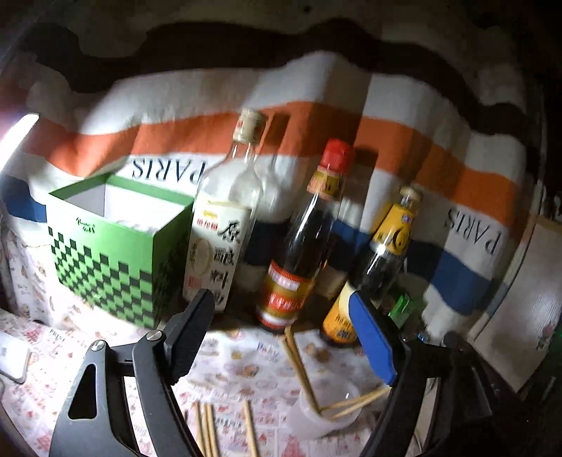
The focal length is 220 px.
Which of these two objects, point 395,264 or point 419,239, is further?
point 419,239

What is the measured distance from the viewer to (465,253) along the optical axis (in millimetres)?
229

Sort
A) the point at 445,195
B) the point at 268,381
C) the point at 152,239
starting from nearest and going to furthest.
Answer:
the point at 152,239
the point at 445,195
the point at 268,381

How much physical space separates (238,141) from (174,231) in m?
0.12

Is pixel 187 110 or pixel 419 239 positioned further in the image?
pixel 419 239

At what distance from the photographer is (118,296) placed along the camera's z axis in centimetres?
18.6

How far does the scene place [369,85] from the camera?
0.21 m

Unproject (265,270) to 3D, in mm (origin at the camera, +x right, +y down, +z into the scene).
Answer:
(-18, 47, 281)

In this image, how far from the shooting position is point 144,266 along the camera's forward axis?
0.566ft

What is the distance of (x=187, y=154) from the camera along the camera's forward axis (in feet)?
0.92

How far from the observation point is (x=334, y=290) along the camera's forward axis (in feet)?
0.98

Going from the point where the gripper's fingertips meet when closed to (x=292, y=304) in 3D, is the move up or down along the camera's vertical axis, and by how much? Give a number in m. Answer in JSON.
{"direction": "down", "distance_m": 0.053}

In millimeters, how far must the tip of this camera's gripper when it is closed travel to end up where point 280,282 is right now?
125

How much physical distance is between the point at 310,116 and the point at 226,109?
12.0 cm

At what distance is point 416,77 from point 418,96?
2.8 cm

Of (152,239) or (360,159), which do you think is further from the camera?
(360,159)

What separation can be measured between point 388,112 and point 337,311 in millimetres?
272

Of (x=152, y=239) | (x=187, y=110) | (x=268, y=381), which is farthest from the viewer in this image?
(x=268, y=381)

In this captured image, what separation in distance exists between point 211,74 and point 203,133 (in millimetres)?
89

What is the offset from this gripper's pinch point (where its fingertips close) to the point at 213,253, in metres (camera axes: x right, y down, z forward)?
(-0.073, -0.014, 0.100)

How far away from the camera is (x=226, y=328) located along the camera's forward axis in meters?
0.26

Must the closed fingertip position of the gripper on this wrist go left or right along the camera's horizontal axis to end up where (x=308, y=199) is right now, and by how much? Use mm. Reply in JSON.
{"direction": "right", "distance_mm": 32}

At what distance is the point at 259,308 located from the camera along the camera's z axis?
279 millimetres

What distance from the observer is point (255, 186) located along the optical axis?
0.22m

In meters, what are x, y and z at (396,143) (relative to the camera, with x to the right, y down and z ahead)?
(0.137, -0.107, 0.211)

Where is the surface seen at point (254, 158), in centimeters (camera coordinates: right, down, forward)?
(-2.9, -8.8, 23.7)

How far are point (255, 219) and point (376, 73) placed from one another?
0.25 metres
